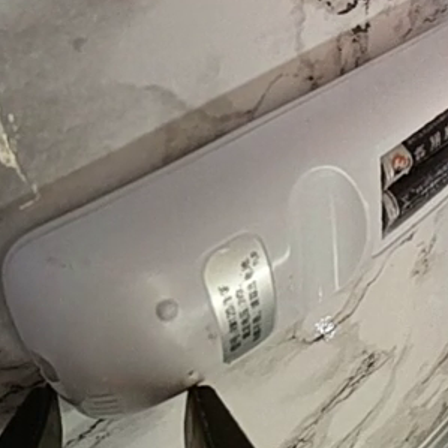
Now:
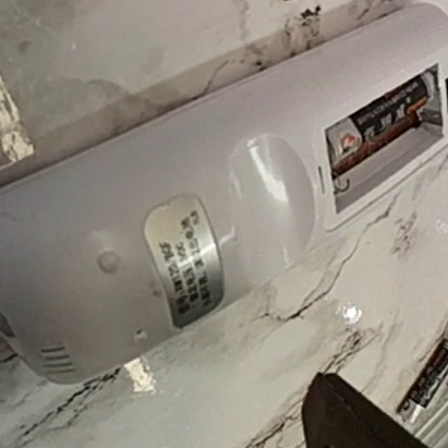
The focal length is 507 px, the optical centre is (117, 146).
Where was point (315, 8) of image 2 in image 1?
[365, 24]
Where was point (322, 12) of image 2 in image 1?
[371, 29]
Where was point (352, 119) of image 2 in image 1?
[404, 141]
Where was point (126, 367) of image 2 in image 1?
hidden
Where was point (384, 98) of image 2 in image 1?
[435, 119]
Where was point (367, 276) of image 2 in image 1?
[387, 299]
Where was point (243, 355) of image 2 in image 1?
[266, 379]
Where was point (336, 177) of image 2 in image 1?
[386, 201]
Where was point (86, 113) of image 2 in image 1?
[138, 121]
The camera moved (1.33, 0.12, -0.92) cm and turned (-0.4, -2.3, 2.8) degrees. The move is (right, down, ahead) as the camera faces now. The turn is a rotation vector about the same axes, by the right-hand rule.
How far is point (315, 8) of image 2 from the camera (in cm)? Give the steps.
Match in image 1: (365, 24)
Lens distortion: too large to triangulate
Depth ≈ 11.6 cm
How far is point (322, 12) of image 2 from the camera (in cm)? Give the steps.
Match in image 1: (371, 29)
Lens distortion: too large to triangulate
Depth ≈ 11.7 cm
